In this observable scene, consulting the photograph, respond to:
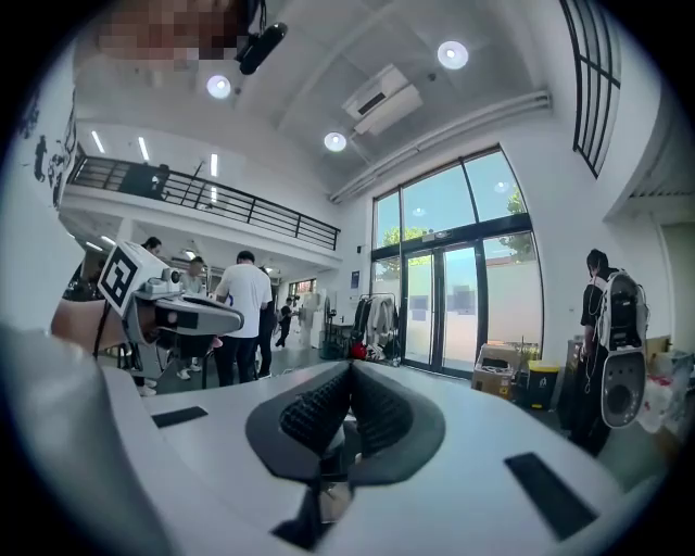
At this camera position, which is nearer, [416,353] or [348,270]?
[416,353]

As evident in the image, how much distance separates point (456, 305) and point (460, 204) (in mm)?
2297

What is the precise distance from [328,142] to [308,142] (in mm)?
1605

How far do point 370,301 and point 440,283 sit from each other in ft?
5.446

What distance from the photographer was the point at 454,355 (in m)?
2.815

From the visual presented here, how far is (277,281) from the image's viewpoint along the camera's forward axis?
7.120 metres

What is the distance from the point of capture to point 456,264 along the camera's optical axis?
10.094ft

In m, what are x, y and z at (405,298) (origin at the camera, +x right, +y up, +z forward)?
(1.341, -0.396, 3.910)

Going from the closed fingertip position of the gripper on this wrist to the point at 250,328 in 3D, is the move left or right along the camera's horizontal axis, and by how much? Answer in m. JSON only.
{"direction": "left", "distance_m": 1.080}

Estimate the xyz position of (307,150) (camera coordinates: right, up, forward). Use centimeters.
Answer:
(-153.8, 470.3, 484.5)

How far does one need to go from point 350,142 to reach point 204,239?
15.995 ft

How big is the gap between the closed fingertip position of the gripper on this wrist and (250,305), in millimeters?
1835

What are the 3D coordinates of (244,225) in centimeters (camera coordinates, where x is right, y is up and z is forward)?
(-271.6, 145.3, 366.1)

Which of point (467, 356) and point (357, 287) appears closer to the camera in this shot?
point (467, 356)

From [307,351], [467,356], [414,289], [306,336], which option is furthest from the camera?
[306,336]

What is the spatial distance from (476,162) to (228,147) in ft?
22.461

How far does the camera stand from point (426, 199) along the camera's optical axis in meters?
3.879

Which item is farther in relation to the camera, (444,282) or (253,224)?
(253,224)

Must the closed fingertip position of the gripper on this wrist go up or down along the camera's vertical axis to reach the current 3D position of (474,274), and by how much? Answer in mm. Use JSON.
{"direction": "up", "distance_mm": 207}

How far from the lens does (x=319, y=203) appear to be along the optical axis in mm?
5514

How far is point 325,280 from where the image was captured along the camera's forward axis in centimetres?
609.9

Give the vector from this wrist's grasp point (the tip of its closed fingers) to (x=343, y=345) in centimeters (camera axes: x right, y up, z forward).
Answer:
(-19.1, -168.4, 418.5)

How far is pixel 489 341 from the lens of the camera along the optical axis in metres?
2.351

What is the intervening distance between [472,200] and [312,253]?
4.505 metres

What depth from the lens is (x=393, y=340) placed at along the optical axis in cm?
359.9

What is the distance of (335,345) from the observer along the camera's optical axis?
430.4 centimetres

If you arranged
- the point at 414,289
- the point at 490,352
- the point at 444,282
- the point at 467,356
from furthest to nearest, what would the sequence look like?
the point at 414,289 > the point at 444,282 > the point at 467,356 > the point at 490,352
